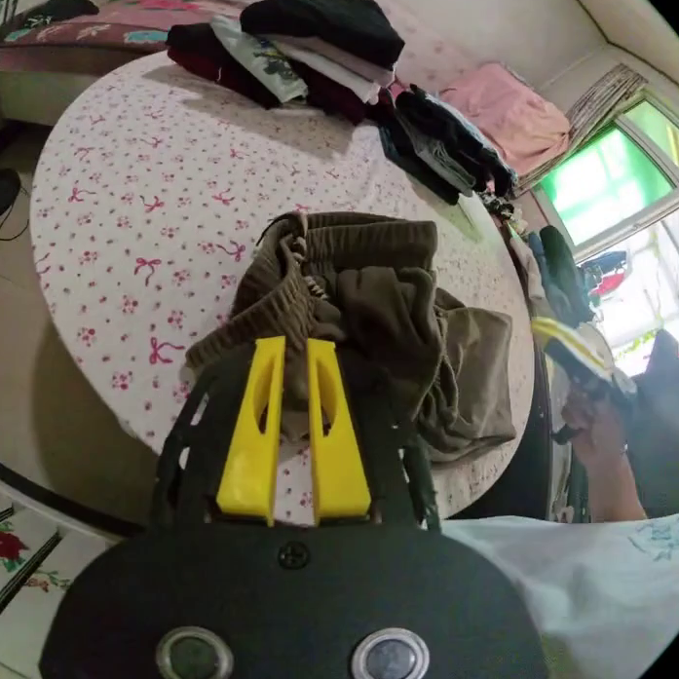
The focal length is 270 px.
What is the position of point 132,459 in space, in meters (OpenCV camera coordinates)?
(-0.172, 0.103, 0.175)

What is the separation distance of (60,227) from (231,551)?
1.105 feet

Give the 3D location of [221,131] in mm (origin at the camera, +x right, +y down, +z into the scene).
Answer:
(-176, -340, 340)

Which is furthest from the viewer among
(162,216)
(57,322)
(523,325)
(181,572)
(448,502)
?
(523,325)

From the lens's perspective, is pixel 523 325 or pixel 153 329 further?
pixel 523 325

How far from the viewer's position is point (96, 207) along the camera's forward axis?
0.661ft

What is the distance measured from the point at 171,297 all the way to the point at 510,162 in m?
2.22

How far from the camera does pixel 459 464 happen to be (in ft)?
1.30

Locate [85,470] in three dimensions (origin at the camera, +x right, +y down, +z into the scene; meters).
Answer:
(-0.214, 0.115, 0.151)

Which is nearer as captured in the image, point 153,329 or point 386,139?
point 153,329

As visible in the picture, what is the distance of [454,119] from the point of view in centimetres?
52.6

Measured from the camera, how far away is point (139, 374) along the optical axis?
0.637 feet

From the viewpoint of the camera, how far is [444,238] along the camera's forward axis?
61.3cm

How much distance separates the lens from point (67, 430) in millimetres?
148

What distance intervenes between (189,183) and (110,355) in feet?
0.77

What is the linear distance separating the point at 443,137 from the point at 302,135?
1.198 ft

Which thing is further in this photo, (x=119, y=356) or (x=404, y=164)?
(x=404, y=164)

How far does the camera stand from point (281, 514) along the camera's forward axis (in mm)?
225

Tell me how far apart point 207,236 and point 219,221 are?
0.03m

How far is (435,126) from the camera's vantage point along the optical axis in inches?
21.95

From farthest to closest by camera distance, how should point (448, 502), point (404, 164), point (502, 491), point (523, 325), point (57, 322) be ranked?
point (523, 325), point (404, 164), point (502, 491), point (448, 502), point (57, 322)

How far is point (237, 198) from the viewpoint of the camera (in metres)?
0.31

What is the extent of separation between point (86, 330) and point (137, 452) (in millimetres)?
119
